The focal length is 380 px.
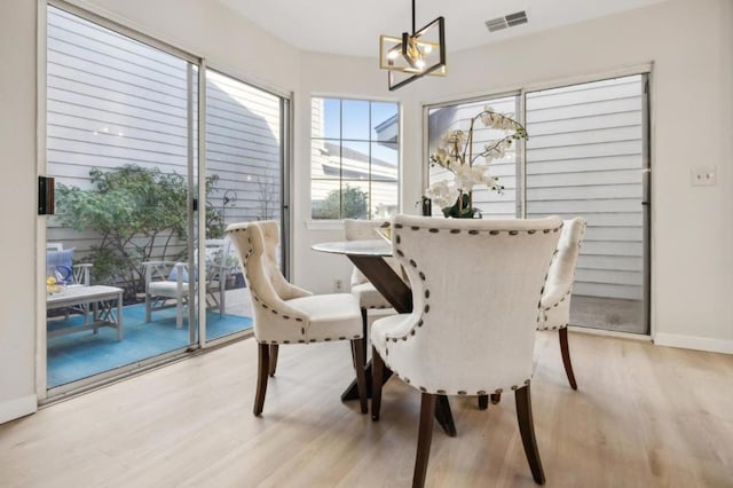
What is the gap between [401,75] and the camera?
11.8ft

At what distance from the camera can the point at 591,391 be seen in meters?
2.11

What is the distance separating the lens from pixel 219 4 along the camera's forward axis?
290cm

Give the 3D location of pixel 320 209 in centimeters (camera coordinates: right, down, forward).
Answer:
(-48, -36, 390)

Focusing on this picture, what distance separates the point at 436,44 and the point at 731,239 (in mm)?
2531

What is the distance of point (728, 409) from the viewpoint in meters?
1.88

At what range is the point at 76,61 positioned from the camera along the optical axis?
2.15 m

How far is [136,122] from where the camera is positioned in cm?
246

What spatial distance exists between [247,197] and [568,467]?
288 cm

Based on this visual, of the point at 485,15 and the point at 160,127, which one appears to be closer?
the point at 160,127

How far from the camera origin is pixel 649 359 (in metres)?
2.61

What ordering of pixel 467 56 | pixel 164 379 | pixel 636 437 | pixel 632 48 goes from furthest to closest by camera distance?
pixel 467 56
pixel 632 48
pixel 164 379
pixel 636 437

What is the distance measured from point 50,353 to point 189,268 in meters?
0.94

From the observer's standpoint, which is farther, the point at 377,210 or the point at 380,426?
the point at 377,210

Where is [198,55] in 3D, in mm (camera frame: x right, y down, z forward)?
(-1221, -1371, 2750)

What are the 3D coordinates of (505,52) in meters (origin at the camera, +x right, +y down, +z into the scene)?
(1.29, -1.78, 3.52)

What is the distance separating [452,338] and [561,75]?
3069 mm

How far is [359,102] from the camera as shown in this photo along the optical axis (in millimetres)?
3979

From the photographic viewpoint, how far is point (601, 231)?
3.29 m

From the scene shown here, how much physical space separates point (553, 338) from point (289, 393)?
2175 mm

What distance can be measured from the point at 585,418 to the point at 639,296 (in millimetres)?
1851

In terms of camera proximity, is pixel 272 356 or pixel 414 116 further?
pixel 414 116

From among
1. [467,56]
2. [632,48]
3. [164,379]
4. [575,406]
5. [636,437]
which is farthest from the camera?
[467,56]
